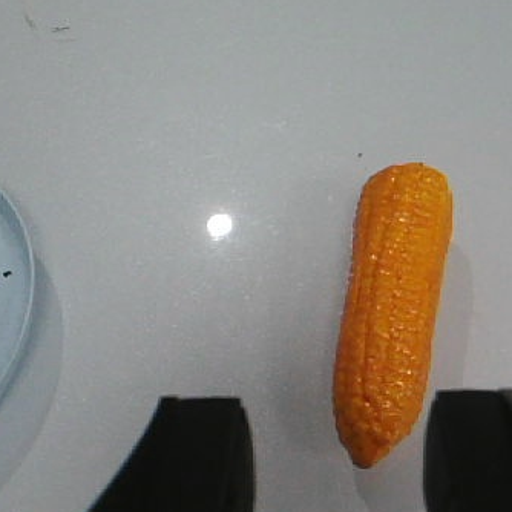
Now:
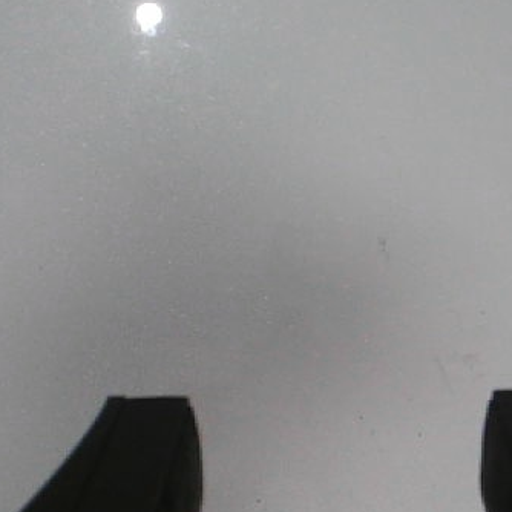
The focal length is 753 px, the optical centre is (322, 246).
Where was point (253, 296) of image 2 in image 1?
[353, 476]
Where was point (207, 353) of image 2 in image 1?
out of view
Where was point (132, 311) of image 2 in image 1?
hidden
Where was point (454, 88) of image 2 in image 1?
out of view
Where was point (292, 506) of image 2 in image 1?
out of view
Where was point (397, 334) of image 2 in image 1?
out of view
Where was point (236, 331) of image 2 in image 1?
out of view
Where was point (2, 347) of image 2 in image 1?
out of view
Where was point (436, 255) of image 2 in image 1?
out of view
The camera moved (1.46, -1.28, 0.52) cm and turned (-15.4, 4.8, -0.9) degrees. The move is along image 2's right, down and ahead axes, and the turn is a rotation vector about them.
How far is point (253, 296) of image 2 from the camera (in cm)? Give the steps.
Match in image 1: (353, 476)
Lens distortion: small
Corrected for the turn = (353, 476) rotated by (15.4, -4.8, 0.9) degrees = (288, 267)
Disparity in x = 288 - 253 = 35 px
Pixels from centre = 288 - 322 = -34 px
Depth = (focal length * move right - pixels from centre * move ahead) / disparity = (753 * 1.46 - (-34) * 0.52) / 35 = (1099.38 - (-17.68)) / 35 = 1117.06 / 35 = 31.9 cm
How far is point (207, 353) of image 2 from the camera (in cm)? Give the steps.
Match in image 1: out of view, so can't triangulate
Depth ≈ 32.2 cm
